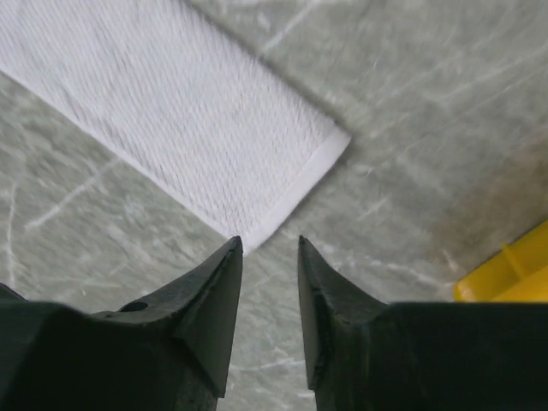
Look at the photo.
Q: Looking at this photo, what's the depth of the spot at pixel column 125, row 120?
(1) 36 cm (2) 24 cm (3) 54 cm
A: 2
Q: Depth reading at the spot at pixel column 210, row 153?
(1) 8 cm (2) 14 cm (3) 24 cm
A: 3
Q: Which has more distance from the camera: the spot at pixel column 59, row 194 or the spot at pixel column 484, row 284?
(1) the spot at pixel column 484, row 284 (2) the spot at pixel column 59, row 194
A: 2
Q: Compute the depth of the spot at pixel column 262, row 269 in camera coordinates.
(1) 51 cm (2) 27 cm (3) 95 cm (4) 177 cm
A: 2
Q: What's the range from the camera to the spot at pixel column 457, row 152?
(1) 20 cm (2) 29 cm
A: 1
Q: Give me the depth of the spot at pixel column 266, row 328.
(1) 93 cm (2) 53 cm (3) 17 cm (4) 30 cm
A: 4
